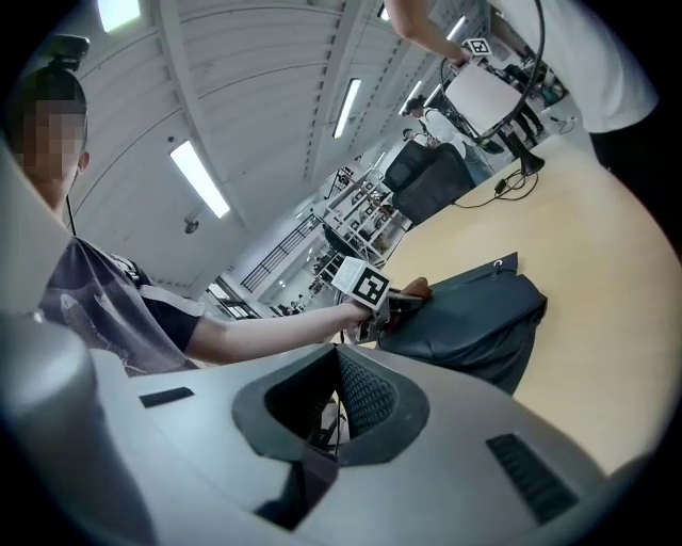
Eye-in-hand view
The spot at <356, 173> sits 4.00 metres from the camera.
The distance between the lens and the spot at <329, 185> is 4.01 metres.
From where the picture was taken, the spot at <223, 284> is about 3.49 metres away.
